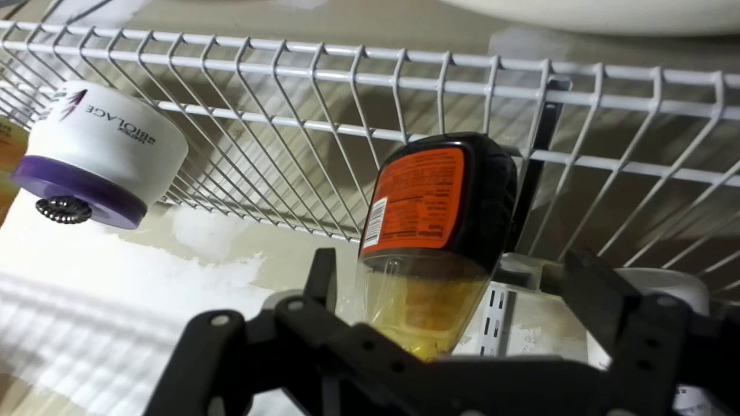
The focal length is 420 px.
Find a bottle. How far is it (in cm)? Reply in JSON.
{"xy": [437, 223], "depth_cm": 23.1}
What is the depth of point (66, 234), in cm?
62.8
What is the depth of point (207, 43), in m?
0.269
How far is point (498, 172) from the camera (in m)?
0.240
